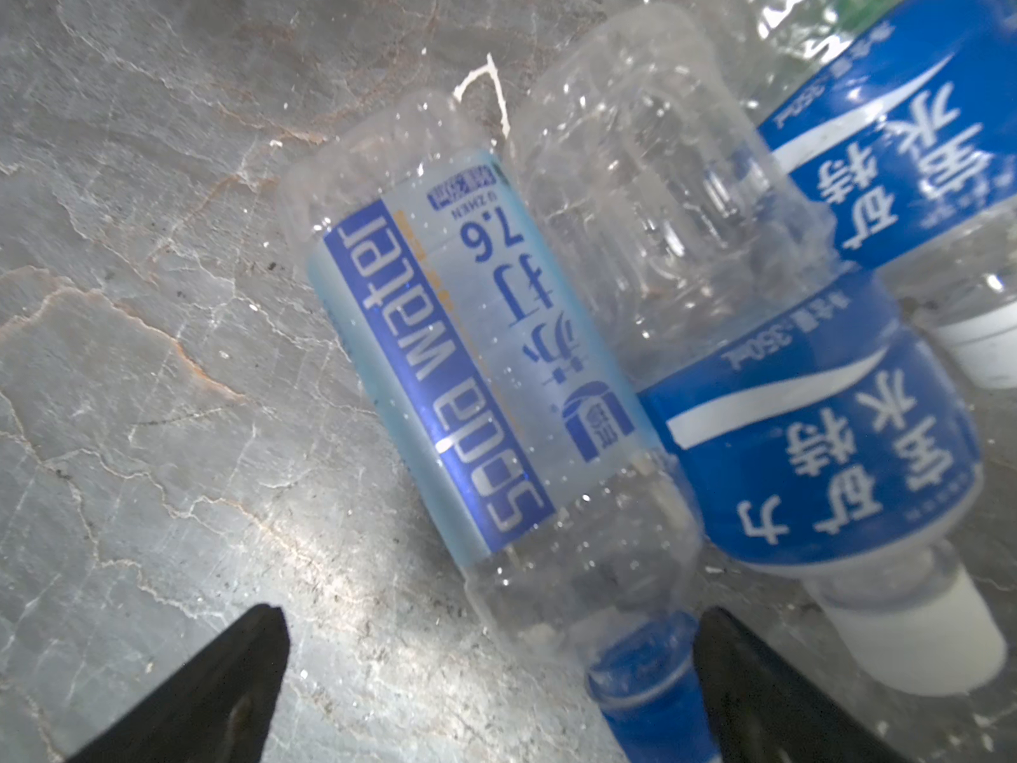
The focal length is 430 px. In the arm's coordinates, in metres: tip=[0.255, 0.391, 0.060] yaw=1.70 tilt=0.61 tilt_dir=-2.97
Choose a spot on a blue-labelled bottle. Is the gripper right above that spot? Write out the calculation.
Blue-labelled bottle: at (548, 478)
Going straight down, the gripper lands at: (485, 625)
Offset right in the picture ≈ 0.014 m
Offset up in the picture ≈ 0.030 m
Picture right, in the arm's axes = (cos(yaw), sin(yaw)) = (cos(1.70), sin(1.70)) = (-0.129, 0.992)
Picture up, in the arm's axes = (-sin(yaw), cos(yaw)) = (-0.992, -0.129)
Move = offset right × picture right + offset up × picture up = 0.014 × (-0.129, 0.992) + 0.030 × (-0.992, -0.129) = (-0.032, 0.010) m
New position = tip + move = (0.255, 0.391) + (-0.032, 0.010) = (0.223, 0.401) m
Length of the move = √((-0.032)² + 0.010²) = 0.034 m
Lined up (within 0.02 m)? 0.034 ≥ 0.02, so no
